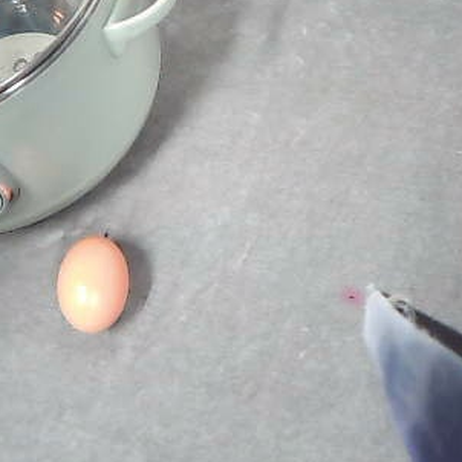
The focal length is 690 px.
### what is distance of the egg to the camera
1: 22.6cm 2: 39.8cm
2

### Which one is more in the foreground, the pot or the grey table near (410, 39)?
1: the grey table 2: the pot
2

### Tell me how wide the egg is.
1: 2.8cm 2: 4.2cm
2

